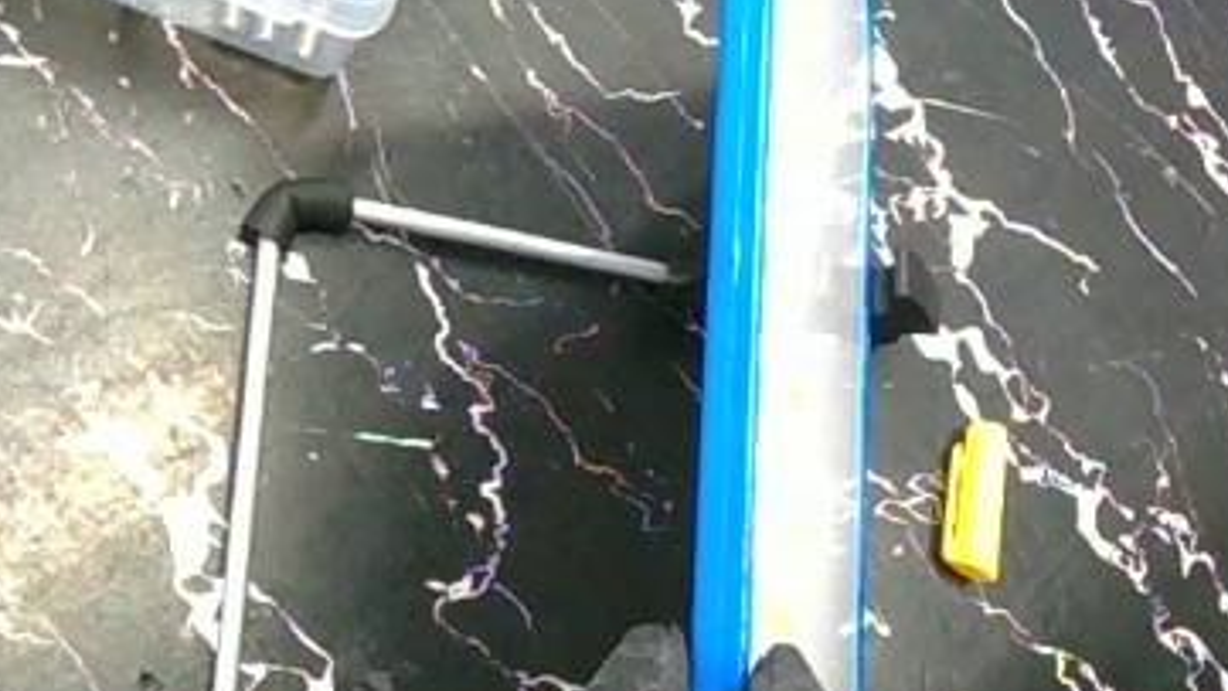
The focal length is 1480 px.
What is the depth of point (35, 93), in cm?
30.9
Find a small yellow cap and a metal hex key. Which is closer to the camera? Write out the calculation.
Small yellow cap: pixel (971, 502), depth ~ 39.0 cm
Metal hex key: pixel (239, 512), depth ~ 31.1 cm
Comparison: 31.1 < 39.0
Answer: metal hex key
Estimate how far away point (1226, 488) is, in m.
0.444
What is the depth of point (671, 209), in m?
0.374
